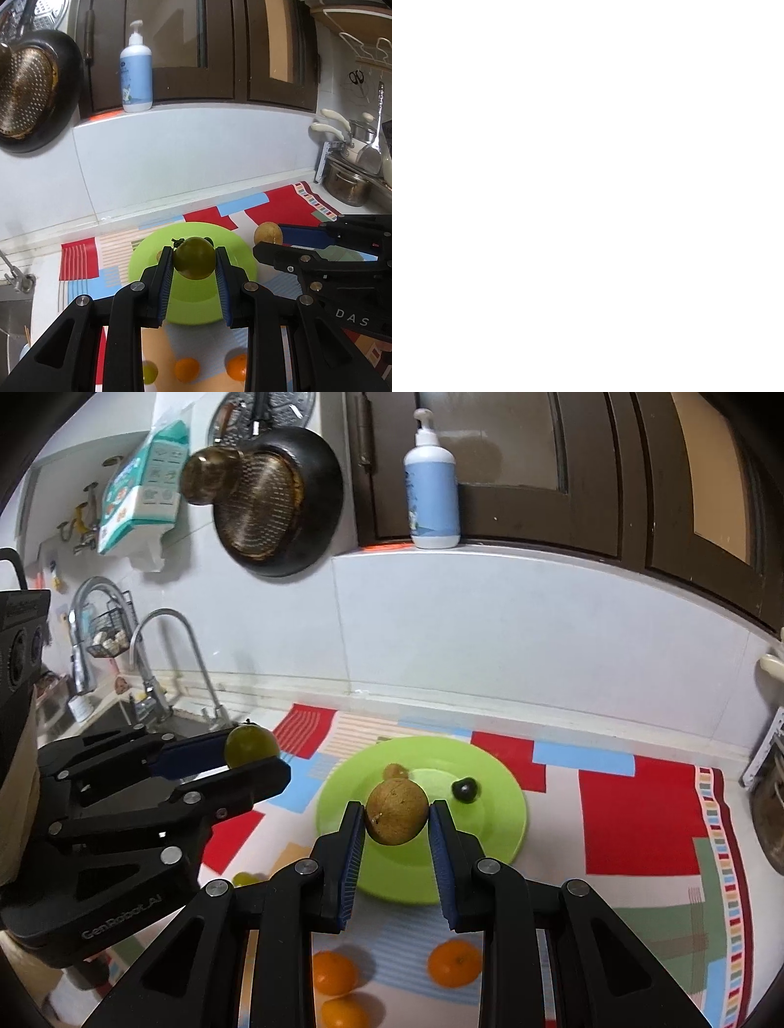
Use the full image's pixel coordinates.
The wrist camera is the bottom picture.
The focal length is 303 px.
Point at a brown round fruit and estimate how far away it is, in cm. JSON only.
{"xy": [398, 811], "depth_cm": 11.1}
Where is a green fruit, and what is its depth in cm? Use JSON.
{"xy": [251, 745], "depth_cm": 12.8}
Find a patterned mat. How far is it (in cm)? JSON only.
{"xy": [638, 823], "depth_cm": 26.1}
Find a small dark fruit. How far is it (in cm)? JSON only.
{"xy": [464, 788], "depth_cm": 31.1}
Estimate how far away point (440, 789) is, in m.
0.339
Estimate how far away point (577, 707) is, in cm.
34.7
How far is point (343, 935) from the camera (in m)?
0.214
